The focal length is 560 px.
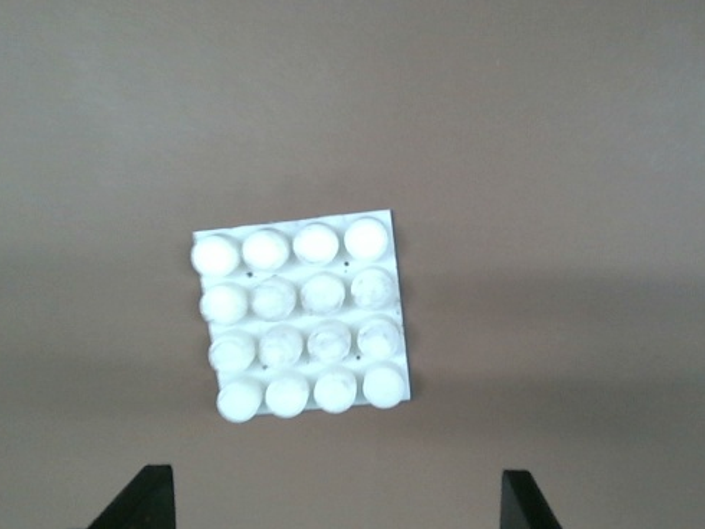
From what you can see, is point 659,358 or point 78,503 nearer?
point 659,358

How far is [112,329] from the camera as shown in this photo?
1.258ft

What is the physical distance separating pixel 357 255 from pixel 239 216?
83 mm

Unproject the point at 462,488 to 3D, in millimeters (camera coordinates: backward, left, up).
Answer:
(-382, -77, -157)

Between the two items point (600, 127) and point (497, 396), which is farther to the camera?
point (497, 396)

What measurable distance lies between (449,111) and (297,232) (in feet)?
0.404

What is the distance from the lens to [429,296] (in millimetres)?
367

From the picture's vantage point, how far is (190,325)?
380 mm

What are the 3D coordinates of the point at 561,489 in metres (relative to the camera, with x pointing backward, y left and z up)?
(-0.377, -0.146, -0.157)

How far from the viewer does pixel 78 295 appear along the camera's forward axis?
1.251 feet

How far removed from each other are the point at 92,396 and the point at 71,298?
70 millimetres

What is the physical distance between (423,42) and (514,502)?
0.290m

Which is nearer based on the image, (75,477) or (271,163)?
(271,163)

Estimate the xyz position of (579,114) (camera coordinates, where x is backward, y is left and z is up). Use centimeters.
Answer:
(-34.3, -14.2, 9.4)

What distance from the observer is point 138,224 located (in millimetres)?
372

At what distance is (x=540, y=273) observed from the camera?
359mm

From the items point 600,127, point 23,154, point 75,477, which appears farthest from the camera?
point 75,477

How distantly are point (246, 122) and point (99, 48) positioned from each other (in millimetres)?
102

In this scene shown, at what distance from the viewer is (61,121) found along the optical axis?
14.41 inches

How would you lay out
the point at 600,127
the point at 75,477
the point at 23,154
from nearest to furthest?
the point at 600,127, the point at 23,154, the point at 75,477

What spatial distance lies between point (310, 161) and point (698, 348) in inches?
11.23

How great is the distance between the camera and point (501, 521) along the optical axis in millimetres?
143

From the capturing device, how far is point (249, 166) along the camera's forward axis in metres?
0.363
